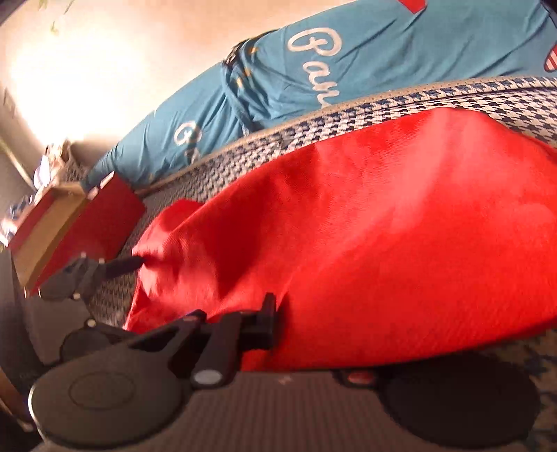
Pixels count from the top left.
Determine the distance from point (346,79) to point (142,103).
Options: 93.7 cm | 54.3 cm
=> 54.3 cm
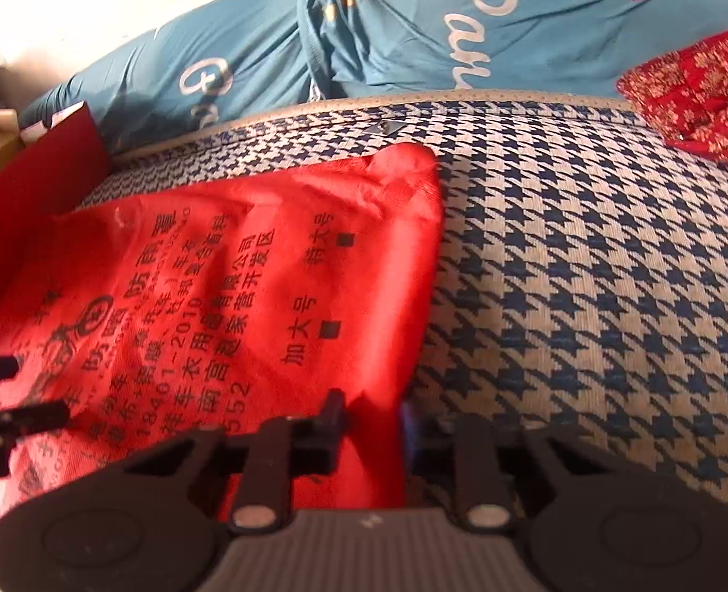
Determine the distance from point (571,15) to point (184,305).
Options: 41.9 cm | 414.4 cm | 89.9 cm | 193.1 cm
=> 41.9 cm
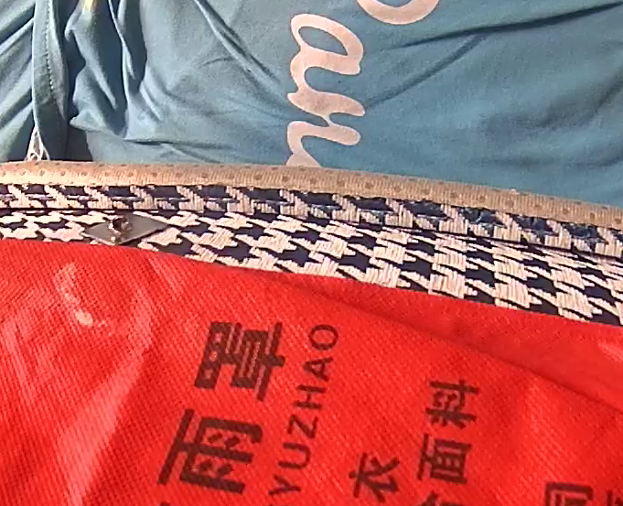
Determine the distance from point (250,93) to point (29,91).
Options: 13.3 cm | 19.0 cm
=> 13.3 cm
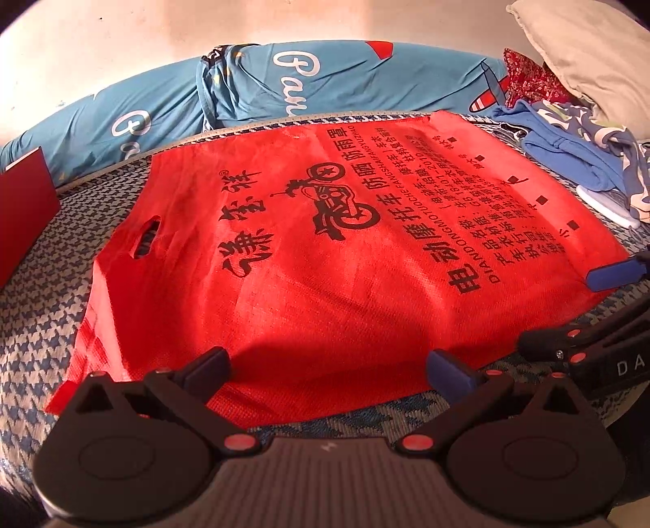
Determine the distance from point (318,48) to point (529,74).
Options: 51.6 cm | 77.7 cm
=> 51.6 cm
